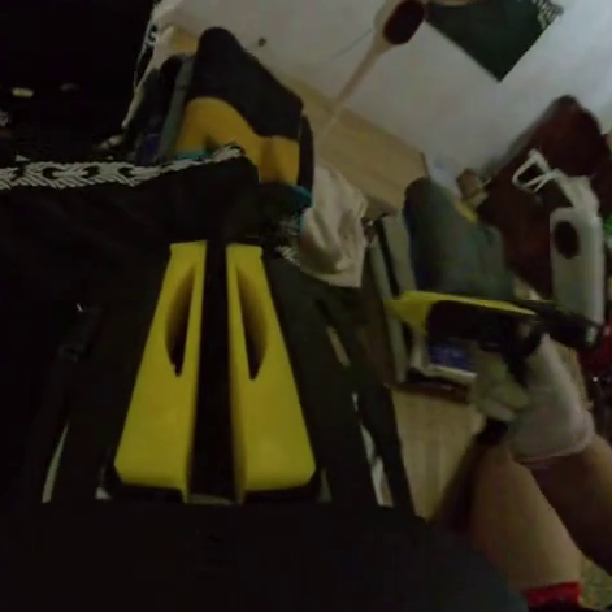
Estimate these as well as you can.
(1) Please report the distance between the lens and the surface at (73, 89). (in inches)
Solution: 22.4 inches.
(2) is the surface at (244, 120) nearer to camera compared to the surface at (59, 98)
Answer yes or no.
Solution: No.
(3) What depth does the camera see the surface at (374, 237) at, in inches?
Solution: 58.9 inches.
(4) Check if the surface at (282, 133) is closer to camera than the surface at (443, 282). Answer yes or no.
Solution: Yes.
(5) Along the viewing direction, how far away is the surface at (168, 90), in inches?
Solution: 28.7 inches.
